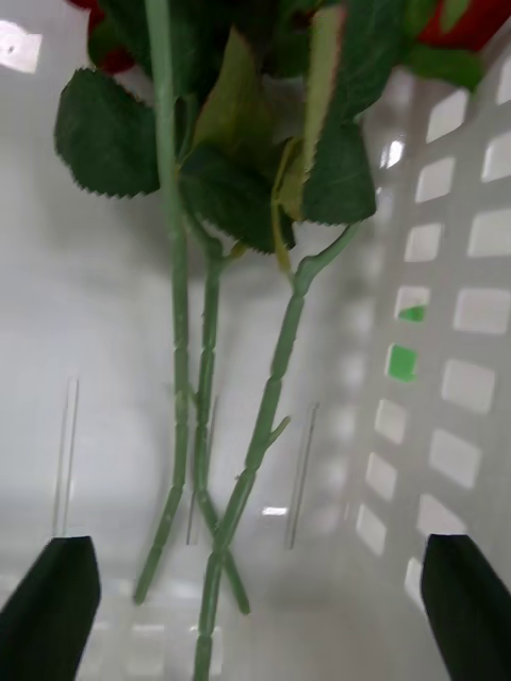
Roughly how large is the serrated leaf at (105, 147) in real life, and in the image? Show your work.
Actual size ~ 3.4 cm
Opposite edges: (100, 72), (109, 195)
Size in the image = sqrt((109 - 100)**2 + (195 - 72)**2) = 123 px
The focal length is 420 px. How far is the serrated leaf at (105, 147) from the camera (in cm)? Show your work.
Distance from the camera = focal length * actual size / size in the image = 420 * 3.4 / 123 = 11.6 cm
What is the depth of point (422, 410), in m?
0.16
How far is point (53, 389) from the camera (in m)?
0.17
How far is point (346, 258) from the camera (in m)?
0.19
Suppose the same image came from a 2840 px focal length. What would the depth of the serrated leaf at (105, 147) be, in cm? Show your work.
Distance from the camera = focal length * actual size / size in the image = 2840 * 3.4 / 123 = 78.5 cm
